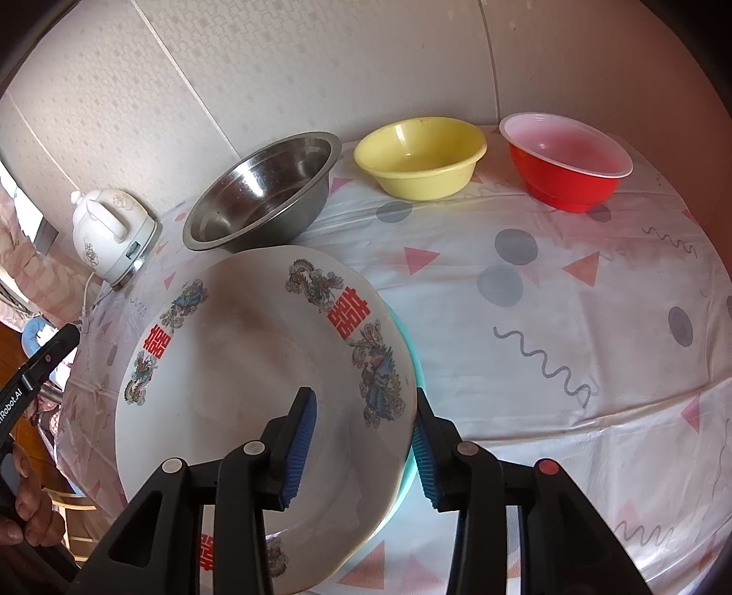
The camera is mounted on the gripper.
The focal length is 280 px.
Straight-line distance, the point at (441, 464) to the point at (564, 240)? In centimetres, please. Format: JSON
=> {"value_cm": 18.0}
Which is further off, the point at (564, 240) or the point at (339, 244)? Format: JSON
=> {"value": "point at (339, 244)"}
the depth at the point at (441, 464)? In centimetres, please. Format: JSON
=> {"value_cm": 7.2}
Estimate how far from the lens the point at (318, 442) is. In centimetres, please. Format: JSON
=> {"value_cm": 13.7}
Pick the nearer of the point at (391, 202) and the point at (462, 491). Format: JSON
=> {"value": "point at (462, 491)"}
